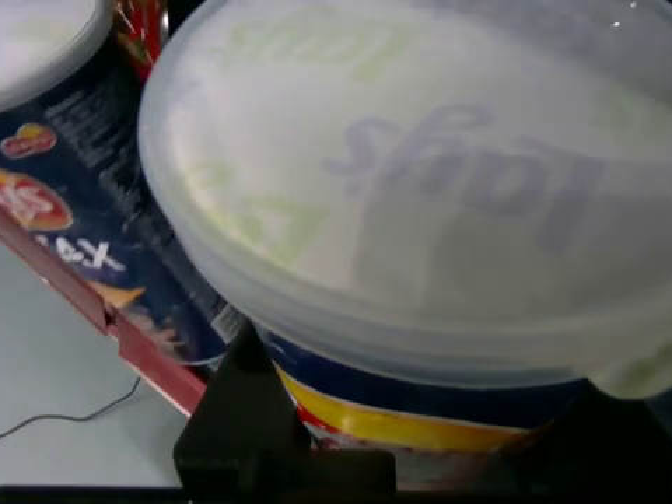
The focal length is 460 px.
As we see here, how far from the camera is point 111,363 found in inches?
49.47

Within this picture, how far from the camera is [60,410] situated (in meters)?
1.233

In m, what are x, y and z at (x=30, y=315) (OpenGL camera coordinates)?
(-0.858, -0.180, -1.351)

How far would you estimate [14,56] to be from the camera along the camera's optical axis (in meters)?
0.117

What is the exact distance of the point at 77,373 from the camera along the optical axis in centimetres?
126.3

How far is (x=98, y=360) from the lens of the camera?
126.6 centimetres

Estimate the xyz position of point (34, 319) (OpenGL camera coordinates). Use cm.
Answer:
(-84.2, -19.1, -134.5)

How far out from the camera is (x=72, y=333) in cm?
130.8

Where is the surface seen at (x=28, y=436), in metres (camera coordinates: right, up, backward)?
(-0.777, -0.468, -1.218)

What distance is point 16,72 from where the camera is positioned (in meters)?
0.114

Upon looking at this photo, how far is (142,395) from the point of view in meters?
1.214

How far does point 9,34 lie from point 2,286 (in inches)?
61.69

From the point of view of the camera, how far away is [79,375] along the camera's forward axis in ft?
4.133
